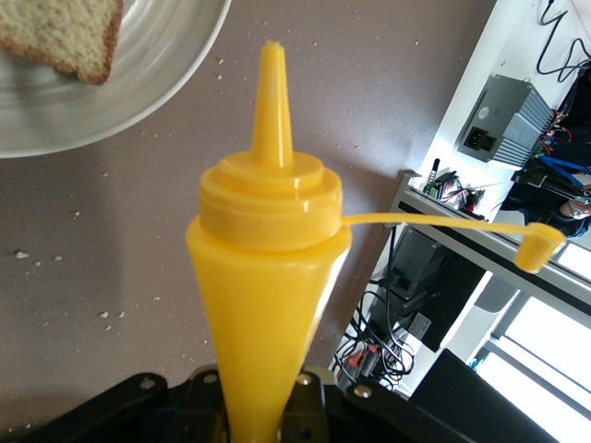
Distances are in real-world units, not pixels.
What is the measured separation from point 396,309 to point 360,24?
1.574 feet

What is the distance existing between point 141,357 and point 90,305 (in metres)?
0.084

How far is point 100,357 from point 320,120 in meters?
0.259

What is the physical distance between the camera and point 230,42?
21.7cm

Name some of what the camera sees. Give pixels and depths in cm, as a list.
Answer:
- yellow squeeze bottle [269,258]: 8.4 cm
- beige plate [157,83]: 17.6 cm

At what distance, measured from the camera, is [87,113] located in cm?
16.5

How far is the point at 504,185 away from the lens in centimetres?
97.6

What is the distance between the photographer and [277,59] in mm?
83

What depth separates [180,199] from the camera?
0.249 m

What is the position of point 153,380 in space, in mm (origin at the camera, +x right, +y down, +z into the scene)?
(-46, 51, 114)

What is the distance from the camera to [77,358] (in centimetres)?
25.3

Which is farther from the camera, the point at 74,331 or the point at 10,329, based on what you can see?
the point at 74,331

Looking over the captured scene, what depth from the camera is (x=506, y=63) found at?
55.0cm

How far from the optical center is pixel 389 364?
79.4 centimetres

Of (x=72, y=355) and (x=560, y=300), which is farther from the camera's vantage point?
(x=560, y=300)

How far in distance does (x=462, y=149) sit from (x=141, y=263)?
0.514m

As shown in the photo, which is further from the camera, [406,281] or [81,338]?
[406,281]

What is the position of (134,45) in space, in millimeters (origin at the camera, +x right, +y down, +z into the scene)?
(-80, -87, 173)
